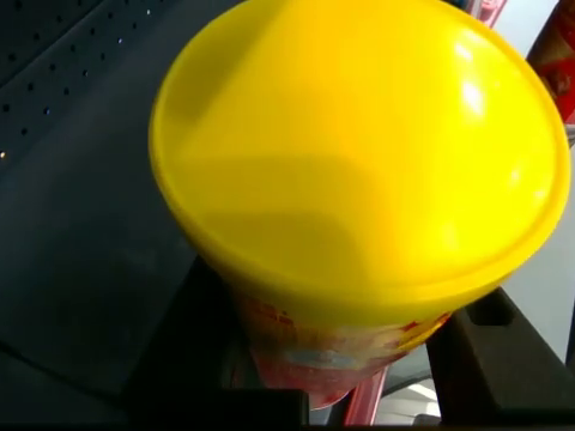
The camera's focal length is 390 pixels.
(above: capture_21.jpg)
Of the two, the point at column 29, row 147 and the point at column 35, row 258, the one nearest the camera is the point at column 35, row 258.
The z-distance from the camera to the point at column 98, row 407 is nine inches.
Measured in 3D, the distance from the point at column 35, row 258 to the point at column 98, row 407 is four inches.
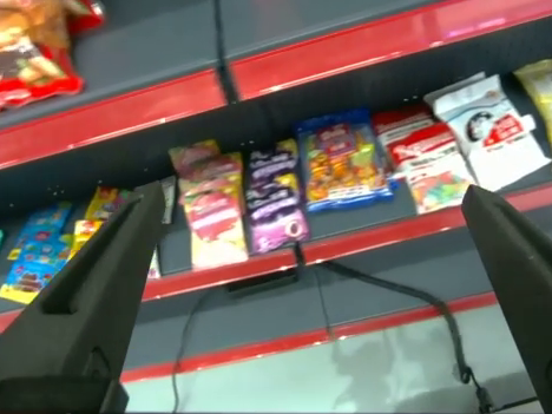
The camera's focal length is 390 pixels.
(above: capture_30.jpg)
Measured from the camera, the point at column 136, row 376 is forty-four inches away.
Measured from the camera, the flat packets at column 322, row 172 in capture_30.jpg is thirty-one inches away.
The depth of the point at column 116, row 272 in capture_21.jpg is eleven inches.
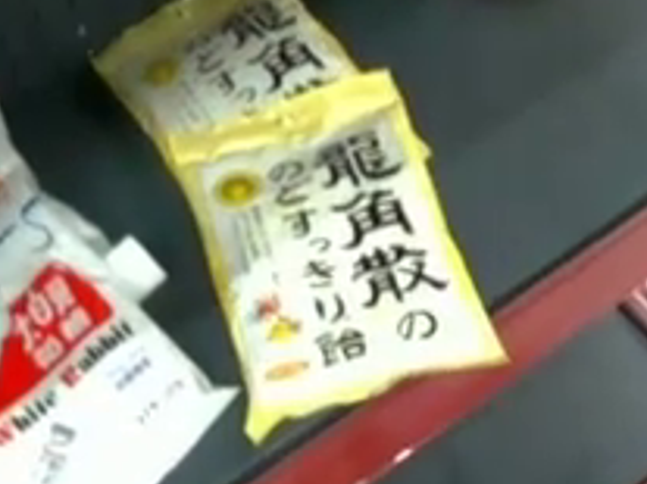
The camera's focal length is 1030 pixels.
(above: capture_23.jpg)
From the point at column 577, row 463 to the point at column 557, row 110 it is sixteen inches.
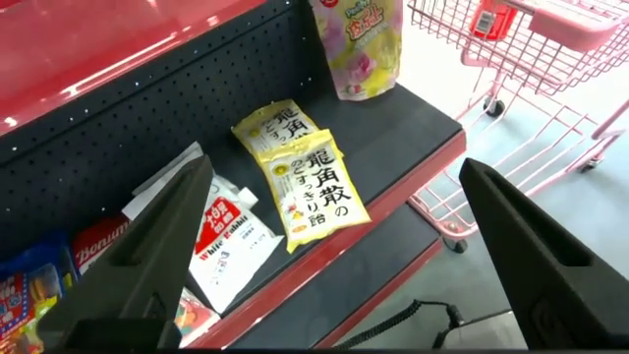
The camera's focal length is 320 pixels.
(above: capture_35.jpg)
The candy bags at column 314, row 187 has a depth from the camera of twenty-one inches.
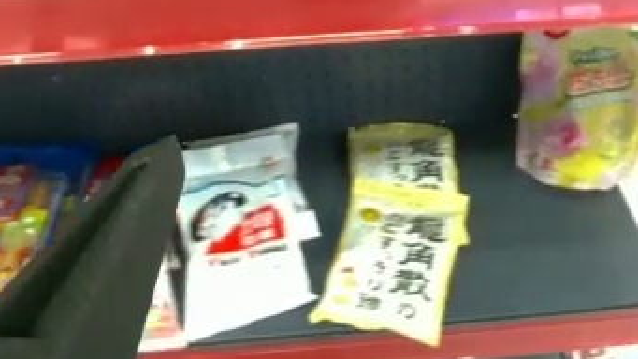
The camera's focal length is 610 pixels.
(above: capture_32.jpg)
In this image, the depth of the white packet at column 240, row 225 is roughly twenty-seven inches.
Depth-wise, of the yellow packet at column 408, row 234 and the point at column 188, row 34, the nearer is the point at column 188, row 34.
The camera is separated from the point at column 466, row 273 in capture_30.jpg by forty-one inches.
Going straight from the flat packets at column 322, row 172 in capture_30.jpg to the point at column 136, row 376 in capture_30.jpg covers thirty-two inches.
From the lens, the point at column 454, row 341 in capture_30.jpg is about forty inches away.
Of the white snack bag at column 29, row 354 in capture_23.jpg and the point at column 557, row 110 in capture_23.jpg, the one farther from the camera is the point at column 557, row 110 in capture_23.jpg.
